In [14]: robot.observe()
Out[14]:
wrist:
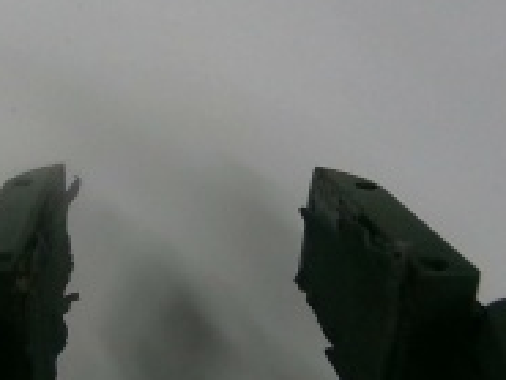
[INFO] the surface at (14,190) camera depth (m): 0.086
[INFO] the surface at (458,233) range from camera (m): 0.158
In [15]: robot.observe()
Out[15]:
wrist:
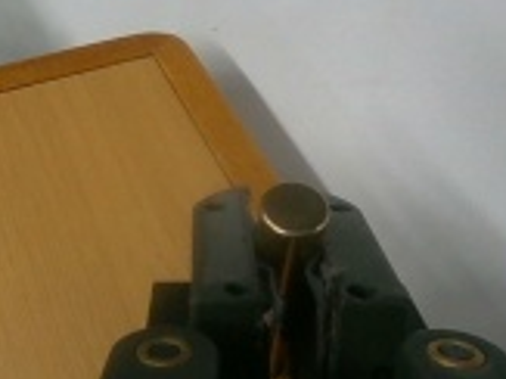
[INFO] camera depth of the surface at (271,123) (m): 0.159
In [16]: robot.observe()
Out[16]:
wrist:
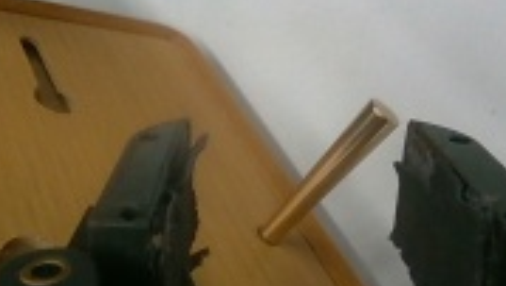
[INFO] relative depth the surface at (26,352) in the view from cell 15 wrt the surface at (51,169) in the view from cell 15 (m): -0.028
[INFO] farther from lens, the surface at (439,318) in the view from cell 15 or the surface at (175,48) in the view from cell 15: surface at (175,48) in the view from cell 15
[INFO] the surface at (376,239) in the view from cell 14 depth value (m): 0.084
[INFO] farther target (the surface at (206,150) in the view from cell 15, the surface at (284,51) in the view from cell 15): surface at (284,51) in the view from cell 15
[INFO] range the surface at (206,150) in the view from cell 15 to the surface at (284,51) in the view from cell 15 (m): 0.046
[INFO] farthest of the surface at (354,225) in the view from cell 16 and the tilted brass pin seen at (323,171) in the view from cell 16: surface at (354,225) in the view from cell 16
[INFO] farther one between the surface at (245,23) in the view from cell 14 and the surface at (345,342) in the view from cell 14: surface at (245,23) in the view from cell 14
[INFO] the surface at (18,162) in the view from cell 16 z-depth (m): 0.128
